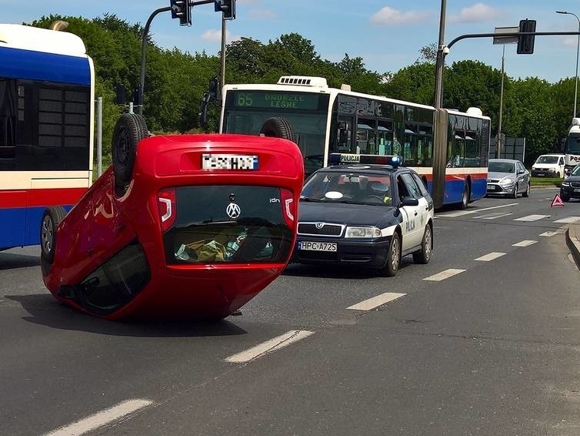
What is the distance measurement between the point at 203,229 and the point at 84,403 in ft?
7.81

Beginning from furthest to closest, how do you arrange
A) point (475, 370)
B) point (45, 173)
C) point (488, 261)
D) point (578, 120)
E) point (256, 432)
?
point (578, 120) → point (488, 261) → point (45, 173) → point (475, 370) → point (256, 432)

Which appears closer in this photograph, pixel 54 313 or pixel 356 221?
pixel 54 313

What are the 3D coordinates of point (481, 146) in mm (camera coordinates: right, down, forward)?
(6541, -2425, 37414)

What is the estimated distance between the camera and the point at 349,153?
23812mm

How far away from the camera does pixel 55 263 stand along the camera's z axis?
10473mm

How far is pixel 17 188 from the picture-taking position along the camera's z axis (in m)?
13.8

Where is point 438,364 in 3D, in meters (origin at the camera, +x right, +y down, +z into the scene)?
(1.11, 1.10, 8.22)

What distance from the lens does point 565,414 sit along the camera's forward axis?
6.61m

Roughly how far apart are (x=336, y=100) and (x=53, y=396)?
17157mm

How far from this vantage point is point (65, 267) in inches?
402

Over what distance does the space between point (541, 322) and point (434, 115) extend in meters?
21.1

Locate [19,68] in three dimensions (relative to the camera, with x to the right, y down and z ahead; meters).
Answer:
(-3.43, -1.90, 13.91)

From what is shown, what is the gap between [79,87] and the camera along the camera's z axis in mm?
14990

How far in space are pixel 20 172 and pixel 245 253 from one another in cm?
599

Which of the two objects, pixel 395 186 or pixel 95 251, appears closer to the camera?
pixel 95 251

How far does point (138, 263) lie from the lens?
29.4 ft

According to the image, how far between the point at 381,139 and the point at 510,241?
5173 millimetres

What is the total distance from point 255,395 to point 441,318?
435 centimetres

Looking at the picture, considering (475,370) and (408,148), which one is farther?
(408,148)

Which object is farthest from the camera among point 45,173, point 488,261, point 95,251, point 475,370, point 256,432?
point 488,261

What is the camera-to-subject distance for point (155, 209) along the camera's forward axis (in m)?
8.47

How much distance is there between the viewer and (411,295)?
41.7ft
